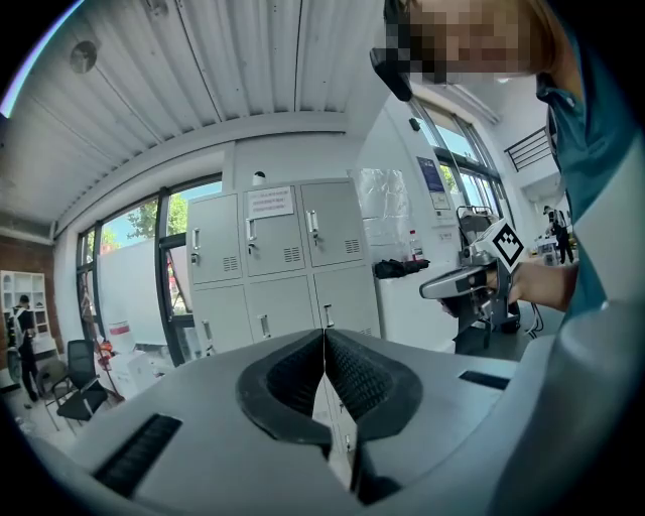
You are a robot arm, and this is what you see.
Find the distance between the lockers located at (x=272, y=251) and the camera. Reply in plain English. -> About 69.5 cm.
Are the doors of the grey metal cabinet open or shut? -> The cabinet doors look shut.
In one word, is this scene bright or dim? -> Bright
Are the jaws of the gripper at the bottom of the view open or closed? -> Closed at the tips
